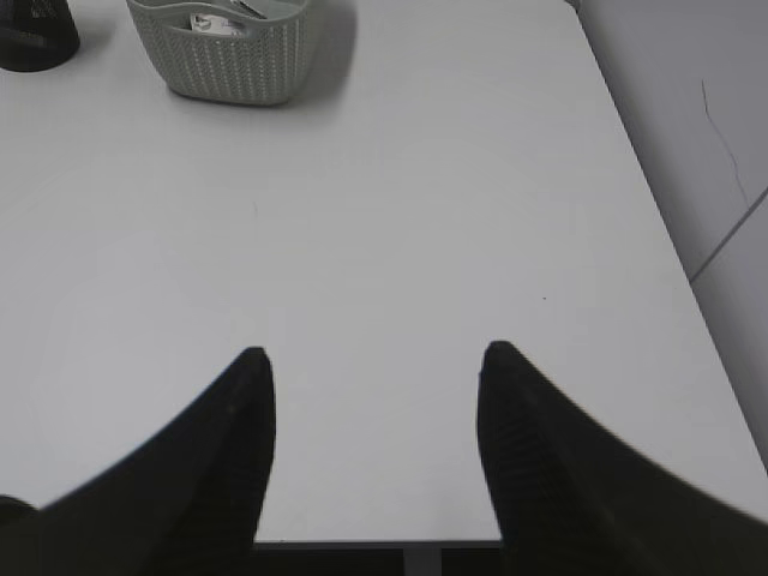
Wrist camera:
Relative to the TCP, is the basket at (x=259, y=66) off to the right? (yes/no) no
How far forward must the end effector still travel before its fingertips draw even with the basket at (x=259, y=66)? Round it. 40 cm
